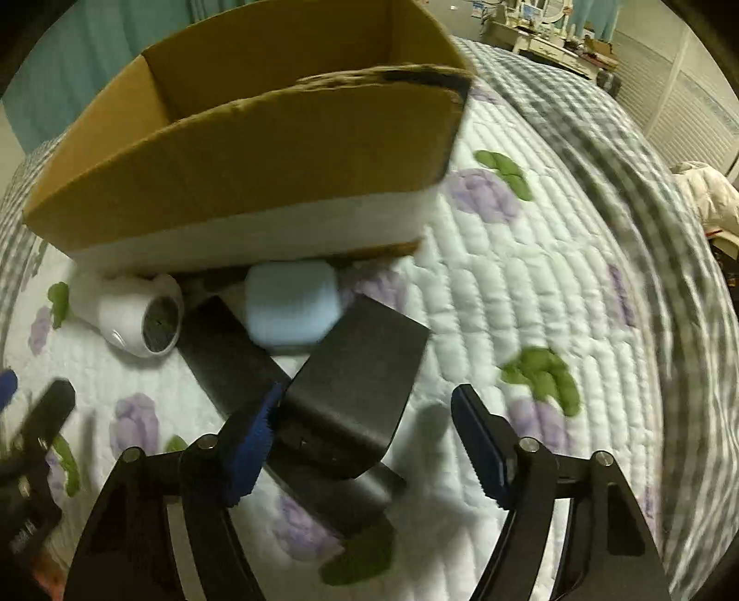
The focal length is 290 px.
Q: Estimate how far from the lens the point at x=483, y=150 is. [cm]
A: 17.1cm
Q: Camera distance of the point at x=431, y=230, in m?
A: 0.156m
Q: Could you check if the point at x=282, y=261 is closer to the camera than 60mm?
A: No
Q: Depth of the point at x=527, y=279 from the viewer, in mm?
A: 136mm
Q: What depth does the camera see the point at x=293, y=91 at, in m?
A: 0.053m
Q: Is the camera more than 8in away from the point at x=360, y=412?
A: No
